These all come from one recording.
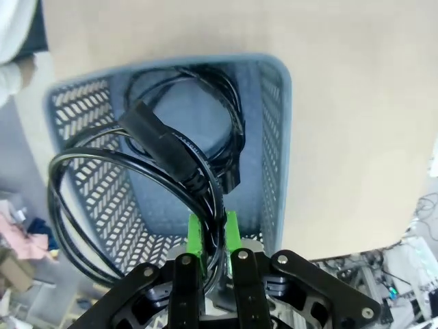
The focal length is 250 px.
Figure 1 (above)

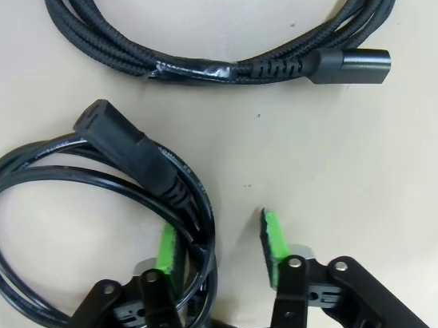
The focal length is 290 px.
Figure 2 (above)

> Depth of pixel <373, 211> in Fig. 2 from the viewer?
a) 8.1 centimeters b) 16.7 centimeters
b
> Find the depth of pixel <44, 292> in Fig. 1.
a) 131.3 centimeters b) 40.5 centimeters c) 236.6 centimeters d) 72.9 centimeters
c
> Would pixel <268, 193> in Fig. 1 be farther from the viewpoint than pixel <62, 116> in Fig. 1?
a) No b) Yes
b
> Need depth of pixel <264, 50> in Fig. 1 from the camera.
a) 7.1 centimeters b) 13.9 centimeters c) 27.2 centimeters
c
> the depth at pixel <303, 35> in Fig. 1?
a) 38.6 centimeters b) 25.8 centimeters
b
